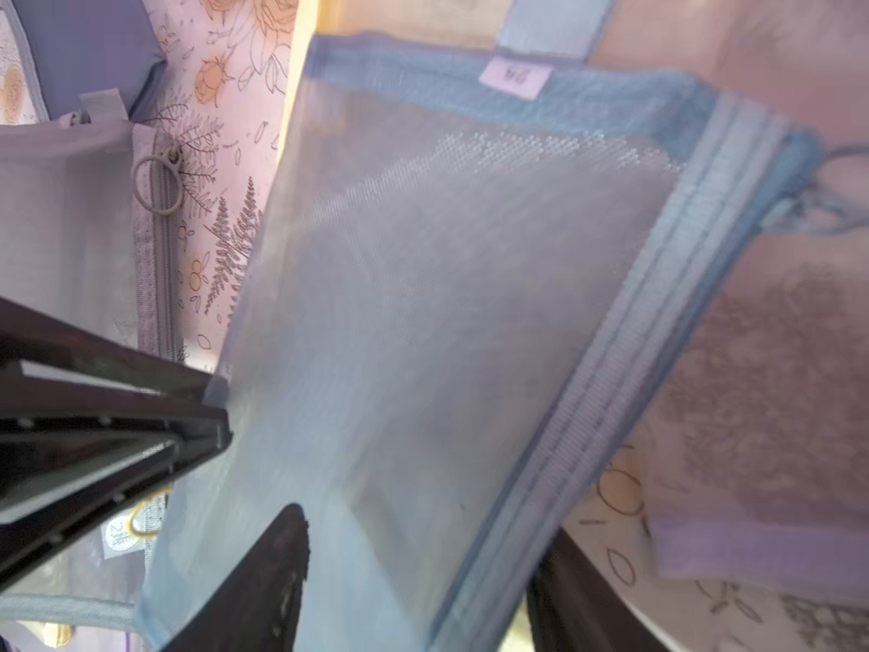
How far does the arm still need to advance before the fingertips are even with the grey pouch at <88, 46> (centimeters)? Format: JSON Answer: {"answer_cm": 18.6}
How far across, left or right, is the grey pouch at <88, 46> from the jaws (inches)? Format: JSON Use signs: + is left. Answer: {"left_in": 7.3}
